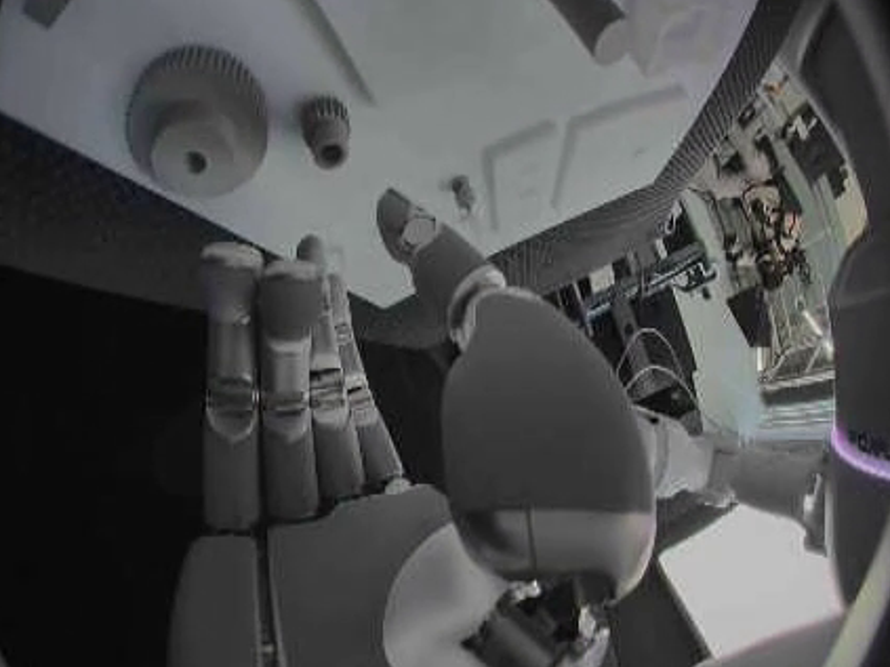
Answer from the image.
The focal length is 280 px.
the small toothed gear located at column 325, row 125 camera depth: 103 millimetres
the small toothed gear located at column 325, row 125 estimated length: 27 millimetres
